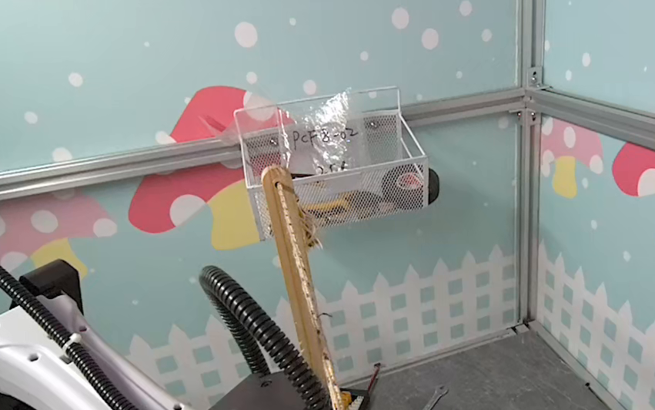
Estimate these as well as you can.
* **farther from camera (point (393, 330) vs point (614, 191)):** Point (393, 330)
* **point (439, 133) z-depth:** 89.0 centimetres
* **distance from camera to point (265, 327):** 26.2 centimetres
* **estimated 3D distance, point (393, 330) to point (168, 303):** 40.1 centimetres
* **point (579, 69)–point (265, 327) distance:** 70.2 centimetres
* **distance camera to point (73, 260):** 84.8 centimetres
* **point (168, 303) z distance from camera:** 89.1 centimetres
